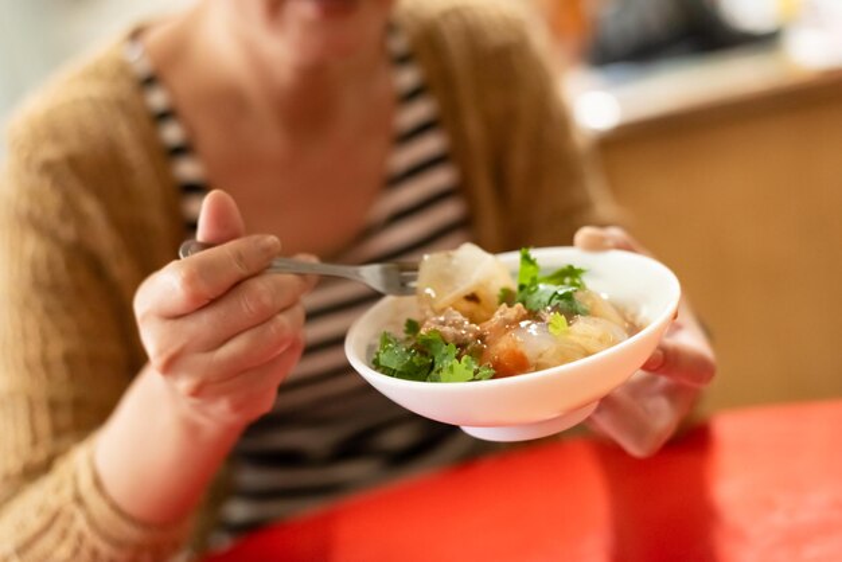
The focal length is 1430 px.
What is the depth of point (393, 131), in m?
0.966
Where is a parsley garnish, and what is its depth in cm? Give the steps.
Pixel: (425, 358)
Endpoints: (378, 348), (492, 373)
Size in pixels = sqrt((492 - 378)**2 + (373 - 348)**2) = 117 px
True size ~ 5.0 cm
Distance = focal length * true size / size in pixels = 1430 * 5.0 / 117 = 61.1 cm
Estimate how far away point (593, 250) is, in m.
0.678
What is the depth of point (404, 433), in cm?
96.1
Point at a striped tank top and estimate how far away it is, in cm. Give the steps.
Pixel: (322, 385)
Endpoints: (318, 506), (394, 26)
Size in pixels = sqrt((394 - 318)**2 + (506 - 26)**2) = 486 px
True size ~ 32.7 cm
Distance = focal length * true size / size in pixels = 1430 * 32.7 / 486 = 96.2 cm
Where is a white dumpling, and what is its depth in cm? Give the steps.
Pixel: (463, 281)
Endpoints: (418, 280), (514, 284)
Size in pixels = sqrt((514 - 418)**2 + (284 - 280)**2) = 96 px
True size ~ 4.4 cm
Distance = focal length * true size / size in pixels = 1430 * 4.4 / 96 = 65.5 cm
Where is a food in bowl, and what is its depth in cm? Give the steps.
Pixel: (498, 319)
Endpoints: (382, 332), (622, 308)
Size in pixels = sqrt((622 - 382)**2 + (332 - 308)**2) = 241 px
True size ~ 10.6 cm
Distance = focal length * true size / size in pixels = 1430 * 10.6 / 241 = 62.9 cm
